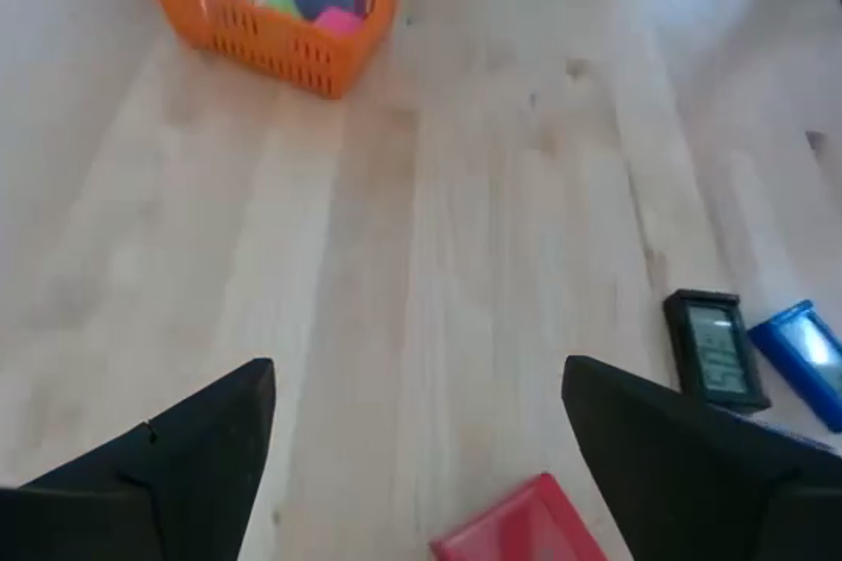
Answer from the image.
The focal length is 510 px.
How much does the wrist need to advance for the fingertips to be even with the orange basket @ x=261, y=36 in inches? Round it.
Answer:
10 inches.
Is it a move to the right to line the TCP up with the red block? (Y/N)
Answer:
Y.
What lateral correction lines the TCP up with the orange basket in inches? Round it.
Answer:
Left 3 inches.
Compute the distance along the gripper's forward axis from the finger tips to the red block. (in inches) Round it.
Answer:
2 inches.
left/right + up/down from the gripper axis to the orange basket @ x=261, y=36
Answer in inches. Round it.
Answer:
Left 3 inches, then up 4 inches.
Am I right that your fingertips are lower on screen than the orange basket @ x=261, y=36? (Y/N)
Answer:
Y.
